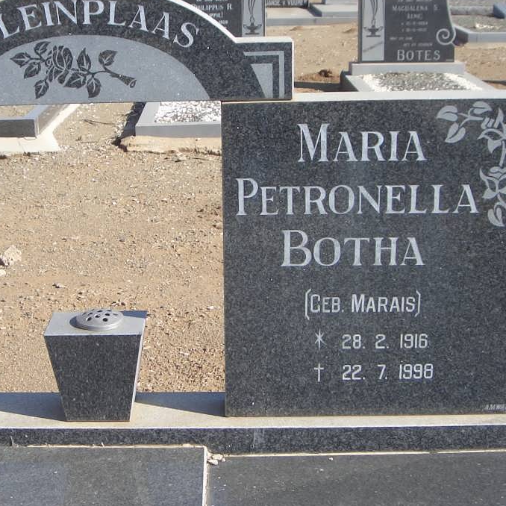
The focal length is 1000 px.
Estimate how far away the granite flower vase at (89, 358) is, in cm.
223.7
